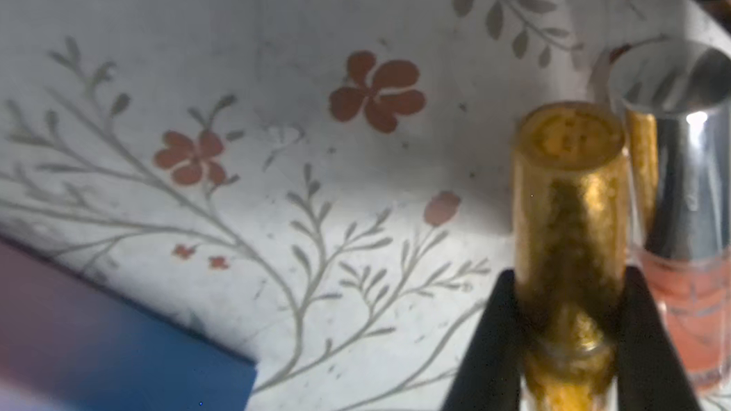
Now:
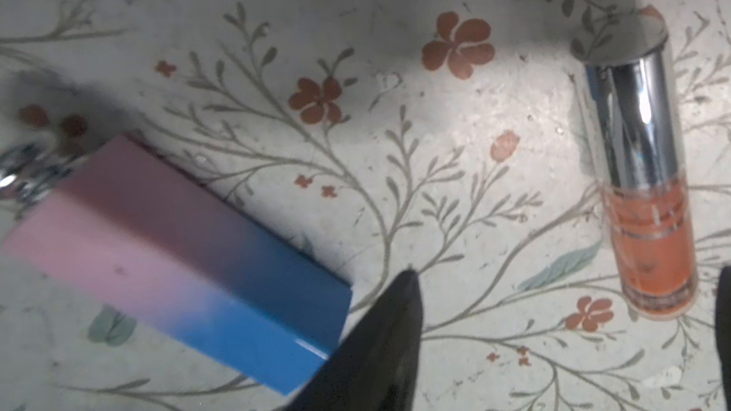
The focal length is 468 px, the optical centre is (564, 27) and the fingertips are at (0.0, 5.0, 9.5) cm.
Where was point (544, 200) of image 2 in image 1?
[493, 267]
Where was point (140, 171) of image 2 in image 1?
out of view
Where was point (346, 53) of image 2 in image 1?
[226, 102]
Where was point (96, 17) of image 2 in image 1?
out of view
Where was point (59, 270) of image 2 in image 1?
out of view
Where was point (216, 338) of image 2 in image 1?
out of view
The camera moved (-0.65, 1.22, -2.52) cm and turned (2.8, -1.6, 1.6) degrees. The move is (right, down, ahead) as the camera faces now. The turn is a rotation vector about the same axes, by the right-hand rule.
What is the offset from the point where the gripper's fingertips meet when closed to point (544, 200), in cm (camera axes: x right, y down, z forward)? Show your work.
Same point in image 1: (493, 267)
Lens distortion: small
With the camera's turn undone = (493, 267) rotated by (-2.8, 1.6, -1.6) degrees = (512, 297)
Disparity in y = 297 - 200 = 97 px
Pixels from centre = 297 - 27 = 270 px
Depth = (focal length * move down - pixels from centre * move ahead) / disparity = (468 * 1.22 - 270 * (-2.52)) / 97 = (570.96 - (-680.4)) / 97 = 1251.36 / 97 = 12.9 cm
Right of the camera: about -0.5 cm
Down from the camera: about 4.5 cm
From the fingertips = (right, down, depth) - fingertips = (-0.5, 4.5, 12.9) - (0.0, 5.0, 9.5) = (-0.5, -0.5, 3.4) cm
Between the fingers? no
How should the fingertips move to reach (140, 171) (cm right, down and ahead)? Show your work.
Same point in image 1: out of view, so can't triangulate
Depth by eye: about 10.6 cm
Right of the camera: about -9.6 cm
Down from the camera: about 3.1 cm
From the fingertips = (right, down, depth) - fingertips = (-9.6, 3.1, 10.6) - (0.0, 5.0, 9.5) = (-9.6, -1.9, 1.1) cm
Between the fingers? no
